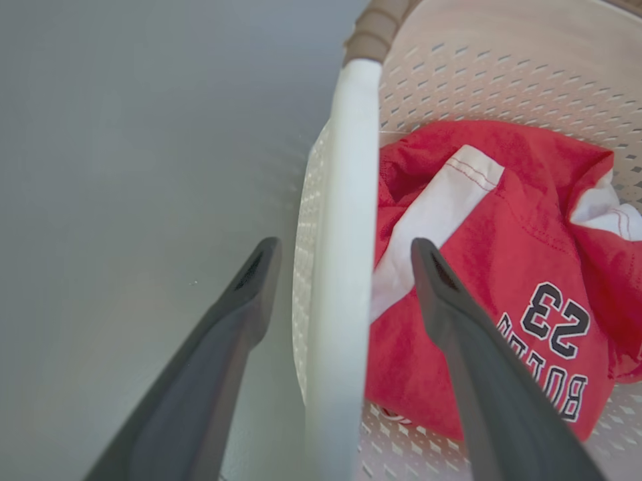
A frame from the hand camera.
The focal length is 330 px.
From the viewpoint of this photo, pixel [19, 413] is 0.183 metres away.
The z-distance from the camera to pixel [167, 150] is 0.198 metres.
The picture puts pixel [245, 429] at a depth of 0.204 metres.
